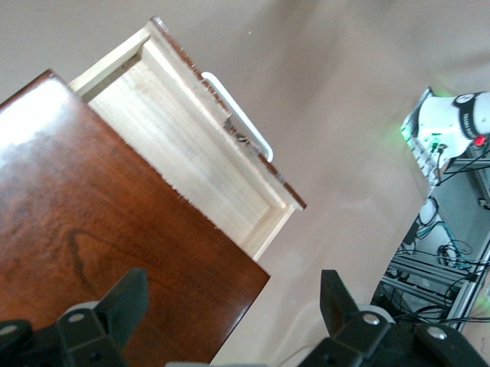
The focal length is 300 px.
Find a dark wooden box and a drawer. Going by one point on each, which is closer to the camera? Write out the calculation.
Dark wooden box: pixel (84, 229), depth ≈ 28.9 cm
Drawer: pixel (184, 145), depth ≈ 43.3 cm
Comparison: 28.9 < 43.3
Closer to the camera: dark wooden box
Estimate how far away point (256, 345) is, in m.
0.656
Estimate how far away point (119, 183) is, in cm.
30.3
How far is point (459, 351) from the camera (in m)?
0.086
